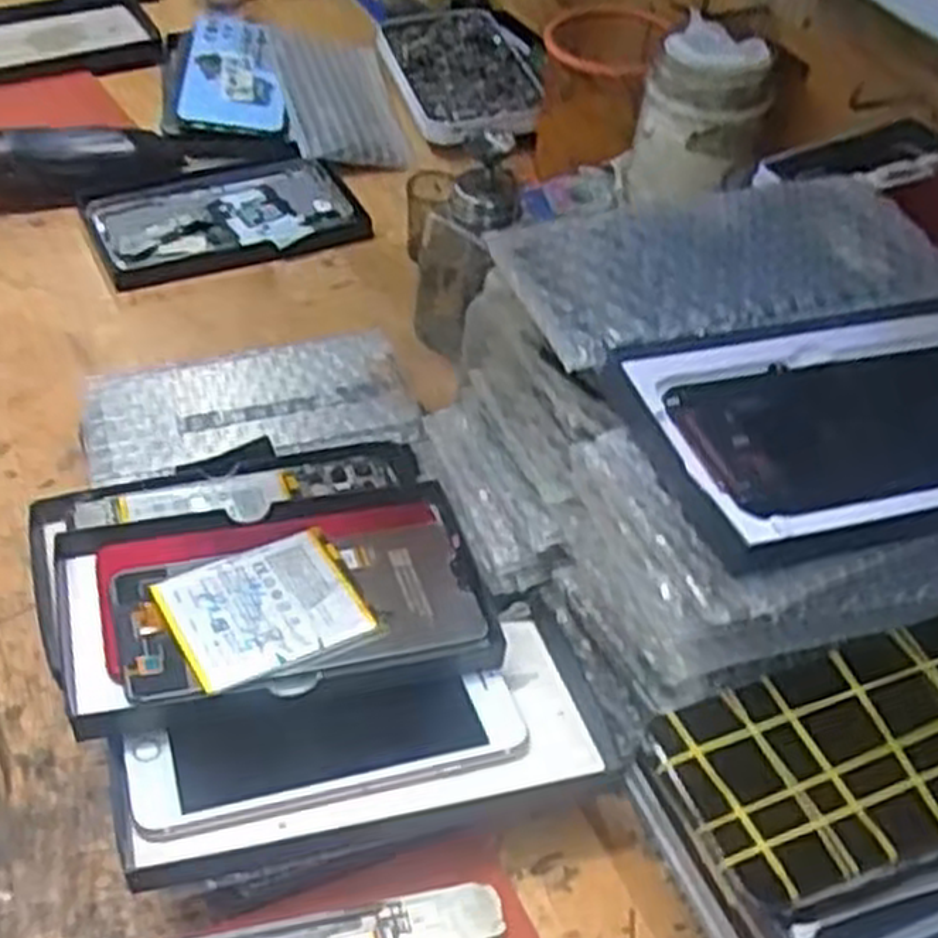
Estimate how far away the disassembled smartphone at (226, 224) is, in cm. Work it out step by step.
Edge pixels: (91, 247), (354, 195)
Physical size across the line of sight ≈ 17.8 cm
Apparent size = √((354 - 91)² + (247 - 195)²) = 268 px
Focal length ≈ 1070 px
Distance from the camera = focal length · physical size / apparent size = 1070 · 17.8 / 268 = 71.1 cm
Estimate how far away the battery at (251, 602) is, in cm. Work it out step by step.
Edge pixels: (175, 645), (350, 576)
Physical size across the line of sight ≈ 7.9 cm
Apparent size = √((350 - 175)² + (645 - 576)²) = 188 px
Distance from the camera = focal length · physical size / apparent size = 1070 · 7.9 / 188 = 45.0 cm
